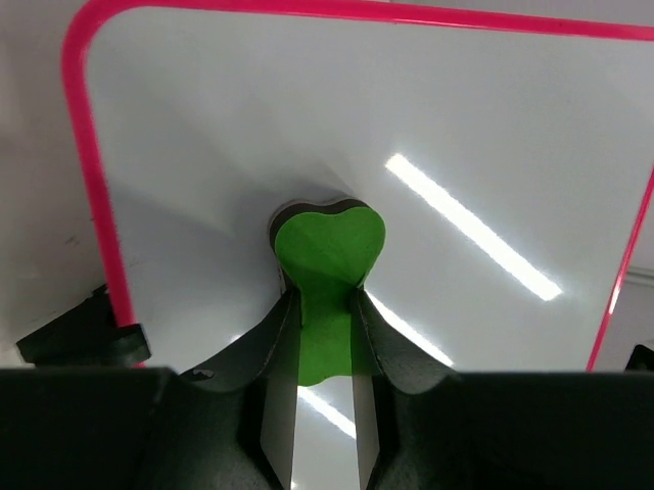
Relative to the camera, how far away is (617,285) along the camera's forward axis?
23.6cm

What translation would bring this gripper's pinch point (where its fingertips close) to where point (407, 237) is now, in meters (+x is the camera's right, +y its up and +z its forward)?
(0.033, 0.023, 0.013)

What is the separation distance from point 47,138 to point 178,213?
4.9 centimetres

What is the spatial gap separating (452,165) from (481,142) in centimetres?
1.5

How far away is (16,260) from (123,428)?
4.98 inches

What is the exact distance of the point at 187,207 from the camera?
126 millimetres

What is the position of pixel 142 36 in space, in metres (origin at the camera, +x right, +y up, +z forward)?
(-0.049, 0.057, 0.104)

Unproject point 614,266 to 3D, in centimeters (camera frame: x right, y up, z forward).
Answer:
(16.1, -0.9, 22.4)

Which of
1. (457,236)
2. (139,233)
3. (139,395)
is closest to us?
(139,395)

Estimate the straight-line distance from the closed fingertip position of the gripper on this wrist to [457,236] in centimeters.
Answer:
6.5

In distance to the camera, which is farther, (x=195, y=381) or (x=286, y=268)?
(x=286, y=268)

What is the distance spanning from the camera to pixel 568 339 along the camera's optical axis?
0.776 feet

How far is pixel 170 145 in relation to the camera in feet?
0.384

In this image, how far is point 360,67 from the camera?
0.129 meters

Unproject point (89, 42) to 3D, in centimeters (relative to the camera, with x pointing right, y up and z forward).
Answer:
(-6.2, 5.4, 10.2)

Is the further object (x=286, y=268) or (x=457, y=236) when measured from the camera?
(x=457, y=236)

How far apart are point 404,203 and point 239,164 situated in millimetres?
65

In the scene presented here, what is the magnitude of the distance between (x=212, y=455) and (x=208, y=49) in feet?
0.341

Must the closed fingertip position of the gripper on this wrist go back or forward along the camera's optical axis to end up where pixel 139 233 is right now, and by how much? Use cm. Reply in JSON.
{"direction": "back", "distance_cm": 2.6}

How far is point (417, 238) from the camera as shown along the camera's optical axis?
0.539ft

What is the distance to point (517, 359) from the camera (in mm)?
226

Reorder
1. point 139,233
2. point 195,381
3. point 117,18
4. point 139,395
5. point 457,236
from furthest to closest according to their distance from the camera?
point 457,236 > point 139,233 > point 117,18 > point 195,381 > point 139,395

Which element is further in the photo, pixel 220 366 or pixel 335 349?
pixel 335 349

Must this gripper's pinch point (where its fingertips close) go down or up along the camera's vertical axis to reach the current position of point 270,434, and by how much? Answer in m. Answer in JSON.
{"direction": "down", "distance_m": 0.020}

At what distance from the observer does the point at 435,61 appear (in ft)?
0.450

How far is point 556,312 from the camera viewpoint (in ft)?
0.724

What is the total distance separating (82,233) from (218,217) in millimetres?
53
